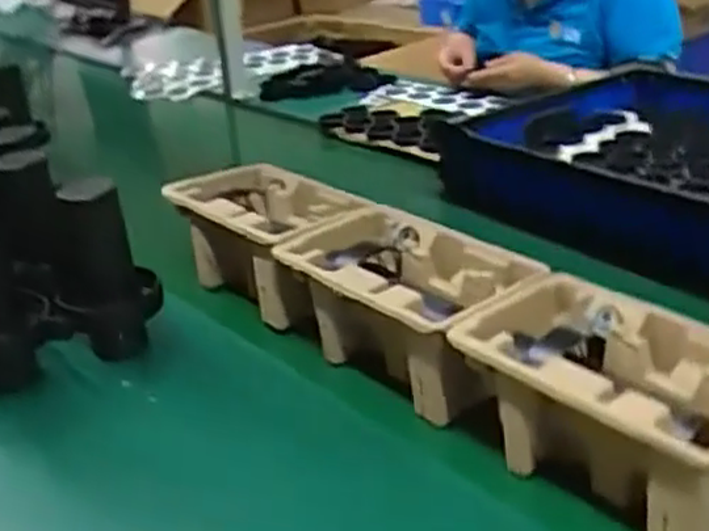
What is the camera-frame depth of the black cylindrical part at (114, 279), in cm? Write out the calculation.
Edges: (58, 187), (136, 354)
Actual span parallel to the image plane ≈ 17.2 cm
Span in the image = √((136 - 58)² + (354 - 187)²) = 184 px
Focal length ≈ 880 px
Depth = focal length · actual span / span in the image = 880 · 17.2 / 184 = 82.3 cm
